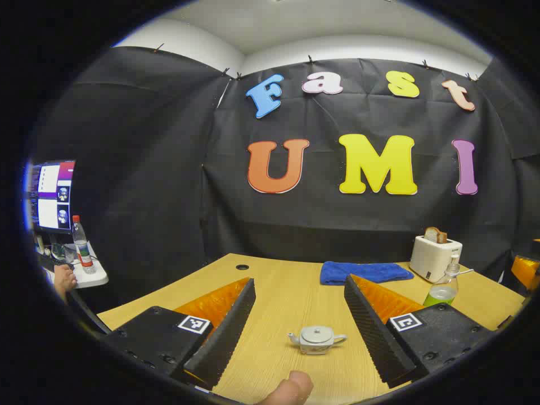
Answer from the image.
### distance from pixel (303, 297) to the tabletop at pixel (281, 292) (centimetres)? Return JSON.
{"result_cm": 6.7}

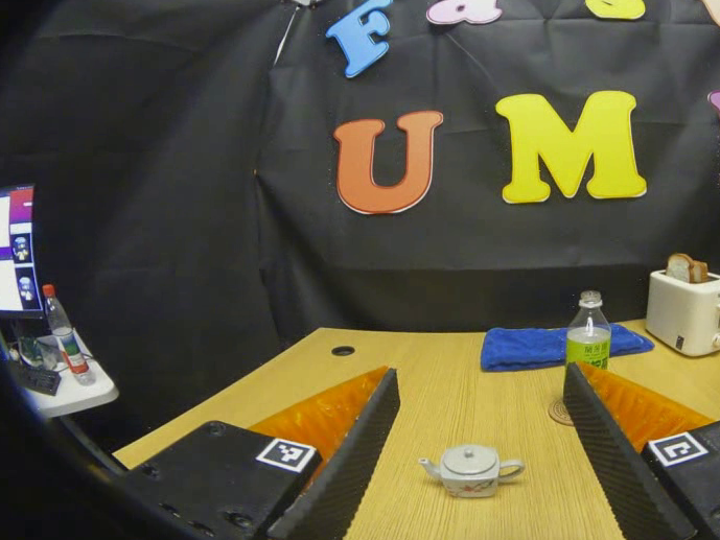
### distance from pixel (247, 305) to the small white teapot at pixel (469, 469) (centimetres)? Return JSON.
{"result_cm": 81.0}

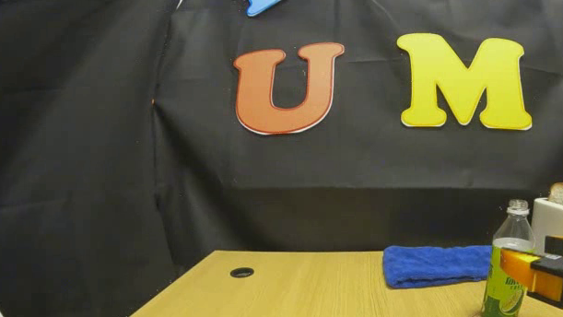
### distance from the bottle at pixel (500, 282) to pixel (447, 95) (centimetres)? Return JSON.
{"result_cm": 52.4}

